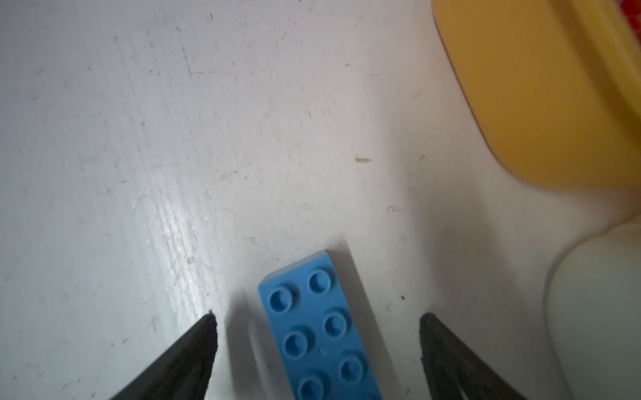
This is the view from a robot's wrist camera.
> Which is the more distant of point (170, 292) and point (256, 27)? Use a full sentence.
Out of point (170, 292) and point (256, 27), the one further from the camera is point (256, 27).
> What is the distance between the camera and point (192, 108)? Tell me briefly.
The camera is separated from point (192, 108) by 11.7cm.
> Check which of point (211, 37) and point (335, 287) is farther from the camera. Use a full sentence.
Of point (211, 37) and point (335, 287), the more distant from the viewpoint is point (211, 37).
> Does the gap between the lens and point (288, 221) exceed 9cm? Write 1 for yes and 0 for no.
1
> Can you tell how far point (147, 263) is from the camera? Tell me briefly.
The camera's distance to point (147, 263) comes out to 10.6cm.
